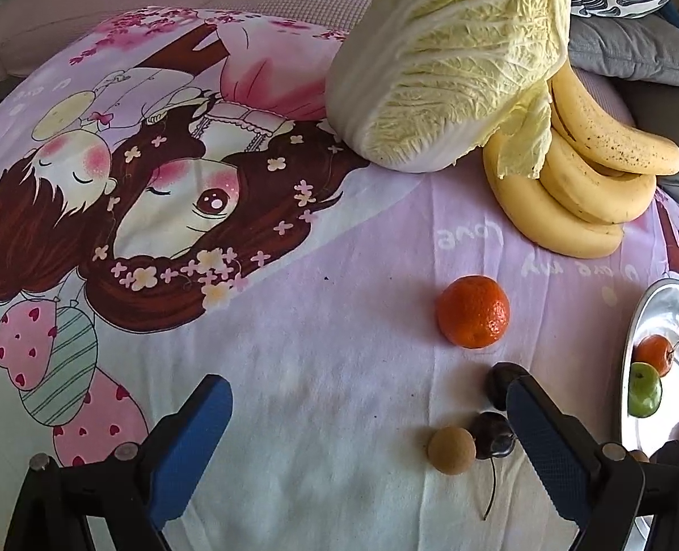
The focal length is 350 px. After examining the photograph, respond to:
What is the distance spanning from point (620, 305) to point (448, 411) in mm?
176

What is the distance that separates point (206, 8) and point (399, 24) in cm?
40.7

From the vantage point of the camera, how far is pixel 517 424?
96 millimetres

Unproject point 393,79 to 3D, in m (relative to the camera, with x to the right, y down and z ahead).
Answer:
(0.025, -0.099, 0.153)

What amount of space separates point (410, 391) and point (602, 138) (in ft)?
0.662

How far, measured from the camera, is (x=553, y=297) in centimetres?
20.7

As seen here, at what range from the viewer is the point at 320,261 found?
19.3 cm

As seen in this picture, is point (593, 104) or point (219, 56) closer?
point (593, 104)

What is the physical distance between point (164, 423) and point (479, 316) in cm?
14.3

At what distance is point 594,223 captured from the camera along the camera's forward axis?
207mm

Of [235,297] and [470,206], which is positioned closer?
[235,297]

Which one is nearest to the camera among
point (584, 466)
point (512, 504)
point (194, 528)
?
point (584, 466)

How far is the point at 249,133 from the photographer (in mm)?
228

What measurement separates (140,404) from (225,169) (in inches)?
5.86

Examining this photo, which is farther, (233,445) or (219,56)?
(219,56)

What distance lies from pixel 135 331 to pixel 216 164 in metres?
0.117

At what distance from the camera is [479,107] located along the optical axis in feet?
0.486

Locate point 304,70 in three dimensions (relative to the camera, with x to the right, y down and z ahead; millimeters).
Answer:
(-34, -185, 275)

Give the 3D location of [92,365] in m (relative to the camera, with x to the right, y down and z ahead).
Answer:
(-0.135, 0.047, 0.149)

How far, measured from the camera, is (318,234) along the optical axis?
200 mm

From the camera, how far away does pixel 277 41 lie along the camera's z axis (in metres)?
0.291

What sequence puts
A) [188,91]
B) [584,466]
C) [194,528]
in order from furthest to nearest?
[188,91] > [194,528] > [584,466]

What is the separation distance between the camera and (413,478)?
15.0 cm
